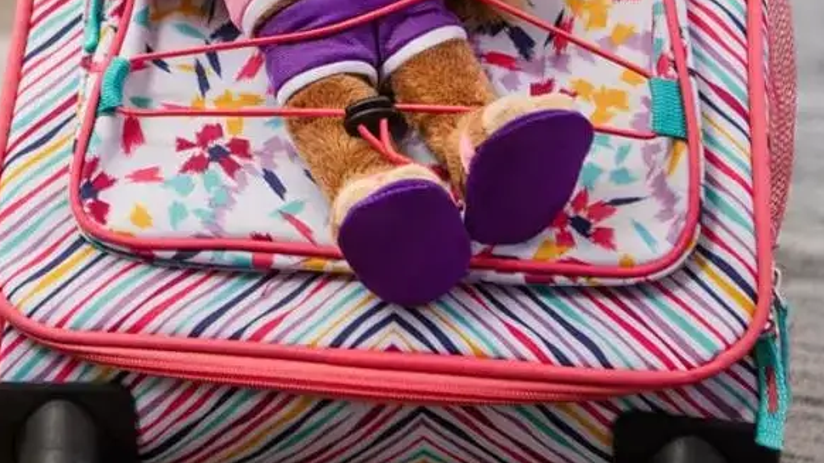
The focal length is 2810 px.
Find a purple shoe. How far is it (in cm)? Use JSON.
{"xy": [407, 241], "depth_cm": 125.5}
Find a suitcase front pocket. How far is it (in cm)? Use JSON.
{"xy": [561, 33], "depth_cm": 137.7}
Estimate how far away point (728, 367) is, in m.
1.259
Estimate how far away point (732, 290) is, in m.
1.291
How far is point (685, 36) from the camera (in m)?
1.382
